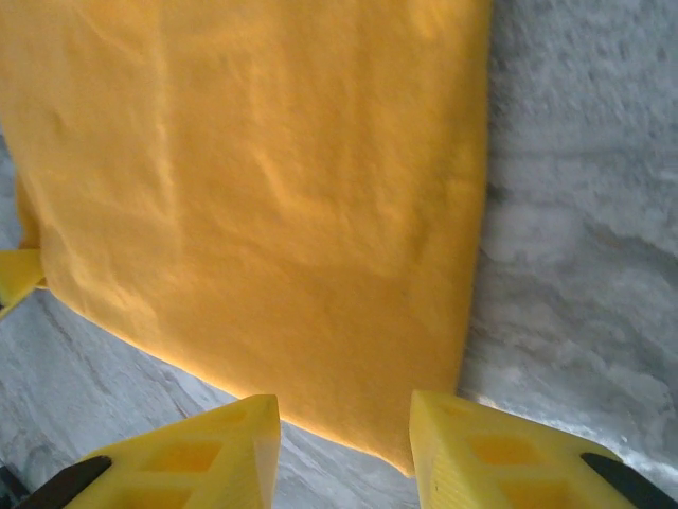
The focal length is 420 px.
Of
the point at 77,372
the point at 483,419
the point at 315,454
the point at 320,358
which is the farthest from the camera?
the point at 77,372

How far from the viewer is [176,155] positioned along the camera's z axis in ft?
0.517

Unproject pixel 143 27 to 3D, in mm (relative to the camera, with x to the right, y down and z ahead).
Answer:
(-78, -90, 162)

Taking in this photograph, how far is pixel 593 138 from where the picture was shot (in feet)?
0.296

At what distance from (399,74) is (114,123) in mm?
142

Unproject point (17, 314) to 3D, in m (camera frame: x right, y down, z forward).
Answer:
(-0.274, 0.050, 0.347)

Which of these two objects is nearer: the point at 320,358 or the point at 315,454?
the point at 320,358

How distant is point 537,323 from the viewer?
10.3cm

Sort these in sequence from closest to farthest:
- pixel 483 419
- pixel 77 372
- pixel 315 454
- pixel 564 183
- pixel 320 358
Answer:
1. pixel 483 419
2. pixel 564 183
3. pixel 320 358
4. pixel 315 454
5. pixel 77 372

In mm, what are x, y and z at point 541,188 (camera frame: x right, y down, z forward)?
(48, -16, 98)

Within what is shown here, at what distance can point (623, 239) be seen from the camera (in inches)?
3.53

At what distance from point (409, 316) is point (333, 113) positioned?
0.203 feet

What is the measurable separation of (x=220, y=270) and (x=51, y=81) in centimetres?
15.5

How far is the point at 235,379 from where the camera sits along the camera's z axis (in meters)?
0.157

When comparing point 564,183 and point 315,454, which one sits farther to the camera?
point 315,454

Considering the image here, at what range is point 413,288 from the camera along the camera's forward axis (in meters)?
0.114

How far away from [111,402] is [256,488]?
235 millimetres

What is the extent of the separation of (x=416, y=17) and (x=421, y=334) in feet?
0.267

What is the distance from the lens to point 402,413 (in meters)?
0.123

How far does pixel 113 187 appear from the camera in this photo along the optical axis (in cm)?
18.8

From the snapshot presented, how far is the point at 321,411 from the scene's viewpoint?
137 mm

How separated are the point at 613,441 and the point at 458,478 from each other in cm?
6.0
